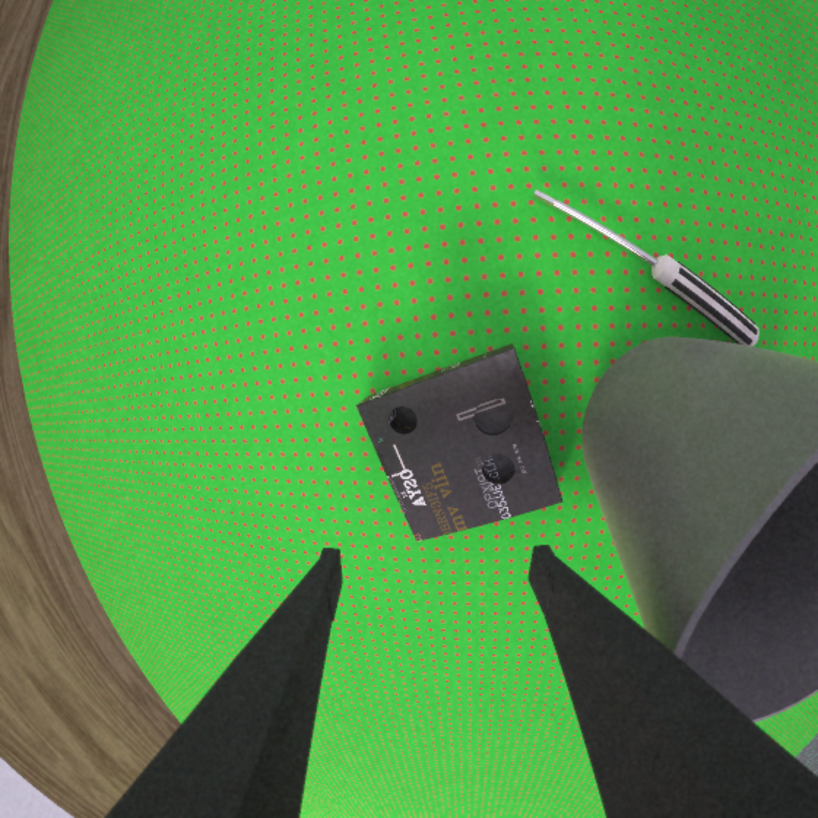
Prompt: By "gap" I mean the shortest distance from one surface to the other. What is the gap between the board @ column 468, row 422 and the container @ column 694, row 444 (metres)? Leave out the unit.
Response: 0.016

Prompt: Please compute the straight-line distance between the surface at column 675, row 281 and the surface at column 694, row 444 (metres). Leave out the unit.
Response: 0.106

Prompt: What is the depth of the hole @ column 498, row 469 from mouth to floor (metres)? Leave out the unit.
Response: 0.007

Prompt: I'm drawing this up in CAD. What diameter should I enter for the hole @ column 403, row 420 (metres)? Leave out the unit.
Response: 0.013

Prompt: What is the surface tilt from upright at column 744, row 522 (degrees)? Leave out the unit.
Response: 1

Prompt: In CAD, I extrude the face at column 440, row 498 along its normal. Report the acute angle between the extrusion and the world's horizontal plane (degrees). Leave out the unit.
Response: 90

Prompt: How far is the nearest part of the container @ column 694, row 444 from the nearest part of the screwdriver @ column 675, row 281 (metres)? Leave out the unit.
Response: 0.010

